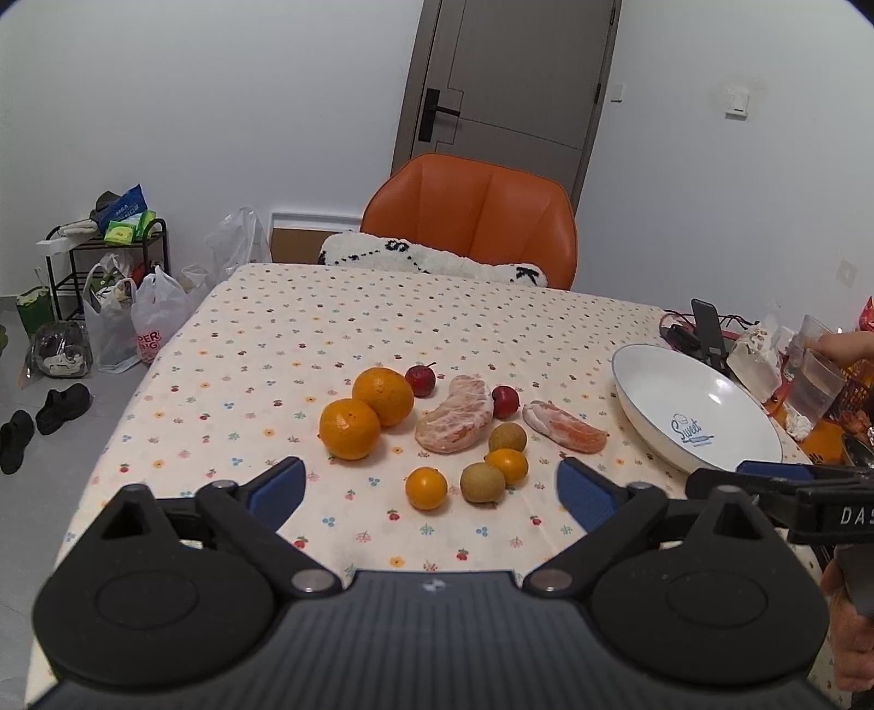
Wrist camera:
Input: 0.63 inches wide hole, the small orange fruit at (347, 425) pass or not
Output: no
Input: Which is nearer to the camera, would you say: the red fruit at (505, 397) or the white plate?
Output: red fruit
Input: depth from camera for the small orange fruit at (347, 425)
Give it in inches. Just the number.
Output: 9.5
